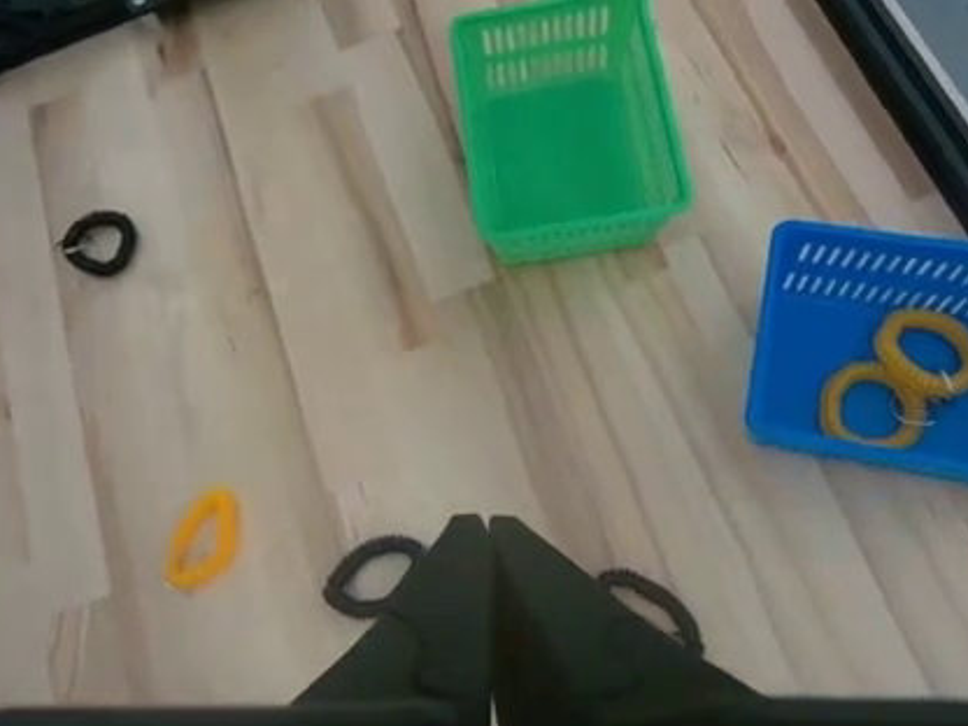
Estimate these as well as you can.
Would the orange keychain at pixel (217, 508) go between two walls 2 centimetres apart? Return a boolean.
false

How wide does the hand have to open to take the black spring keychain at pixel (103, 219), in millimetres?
About 48 millimetres, judging by the image.

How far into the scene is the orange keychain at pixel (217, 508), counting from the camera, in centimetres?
Its depth is about 44.3 centimetres.

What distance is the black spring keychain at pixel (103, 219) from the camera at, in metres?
Somewhere near 0.510 metres.

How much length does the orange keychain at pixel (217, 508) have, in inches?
2.4 inches or so.

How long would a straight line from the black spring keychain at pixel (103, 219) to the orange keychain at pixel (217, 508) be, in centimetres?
My estimate is 22.1 centimetres.

